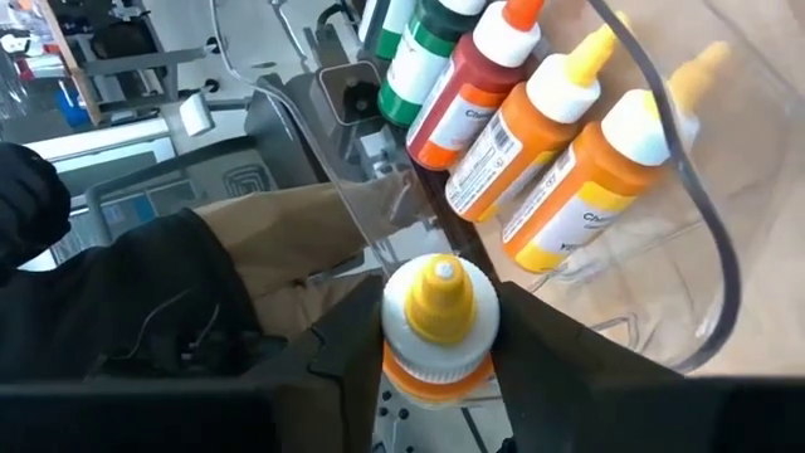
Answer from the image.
Tip to tip, the bottle near <530, 131> measures about 0.106 m.
Of the yellow cap near <440, 303> and the bottle near <530, 131>, the one sitting further away is the bottle.
The barcode label near <496, 149> lies at roughly 0.185 m from the camera.
